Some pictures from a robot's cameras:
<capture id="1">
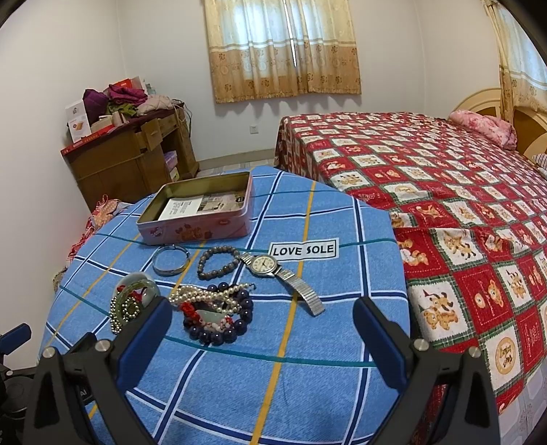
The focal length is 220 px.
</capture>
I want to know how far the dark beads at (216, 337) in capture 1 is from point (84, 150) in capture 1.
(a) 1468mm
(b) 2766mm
a
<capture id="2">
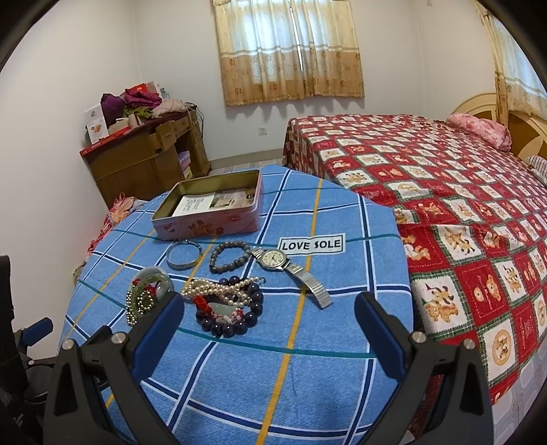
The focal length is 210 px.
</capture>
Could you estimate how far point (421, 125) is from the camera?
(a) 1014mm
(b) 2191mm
a
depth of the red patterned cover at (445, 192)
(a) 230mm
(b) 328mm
b
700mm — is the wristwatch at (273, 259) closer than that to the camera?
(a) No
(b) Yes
b
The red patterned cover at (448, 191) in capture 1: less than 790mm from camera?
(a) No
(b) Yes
b
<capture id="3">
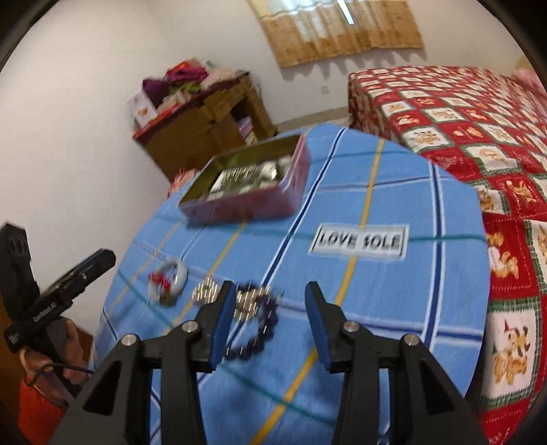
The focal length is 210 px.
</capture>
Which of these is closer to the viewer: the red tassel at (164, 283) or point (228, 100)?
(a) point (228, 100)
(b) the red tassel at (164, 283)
b
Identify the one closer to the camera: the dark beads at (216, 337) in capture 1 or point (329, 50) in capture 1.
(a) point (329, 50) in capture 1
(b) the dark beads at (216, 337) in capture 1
b
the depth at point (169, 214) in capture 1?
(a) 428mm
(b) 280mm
a
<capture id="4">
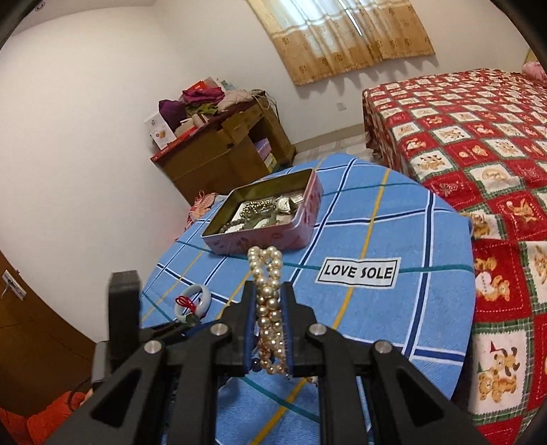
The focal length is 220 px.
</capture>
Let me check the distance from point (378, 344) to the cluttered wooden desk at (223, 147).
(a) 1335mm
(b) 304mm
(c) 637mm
a
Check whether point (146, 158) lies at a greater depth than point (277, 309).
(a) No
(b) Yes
b
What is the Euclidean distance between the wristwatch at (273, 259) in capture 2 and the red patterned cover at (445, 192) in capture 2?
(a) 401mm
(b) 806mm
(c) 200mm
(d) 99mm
a
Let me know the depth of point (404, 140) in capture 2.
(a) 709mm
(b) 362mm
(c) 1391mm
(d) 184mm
a
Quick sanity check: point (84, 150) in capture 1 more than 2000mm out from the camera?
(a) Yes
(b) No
b
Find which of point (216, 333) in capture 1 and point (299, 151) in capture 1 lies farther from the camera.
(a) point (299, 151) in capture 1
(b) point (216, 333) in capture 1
a
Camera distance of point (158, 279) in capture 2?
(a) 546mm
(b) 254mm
b
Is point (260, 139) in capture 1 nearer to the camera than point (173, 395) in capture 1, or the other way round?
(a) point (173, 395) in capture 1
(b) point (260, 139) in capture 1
a
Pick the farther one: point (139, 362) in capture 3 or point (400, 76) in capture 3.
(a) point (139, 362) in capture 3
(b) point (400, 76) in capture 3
b
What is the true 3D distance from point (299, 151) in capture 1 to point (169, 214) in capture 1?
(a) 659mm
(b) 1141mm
a
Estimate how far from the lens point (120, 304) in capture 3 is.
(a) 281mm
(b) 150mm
a
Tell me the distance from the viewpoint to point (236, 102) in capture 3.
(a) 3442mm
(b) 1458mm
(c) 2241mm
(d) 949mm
b
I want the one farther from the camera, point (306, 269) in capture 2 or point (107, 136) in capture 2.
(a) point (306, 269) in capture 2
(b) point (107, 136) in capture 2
b
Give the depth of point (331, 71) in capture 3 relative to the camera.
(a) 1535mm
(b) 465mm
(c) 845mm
a
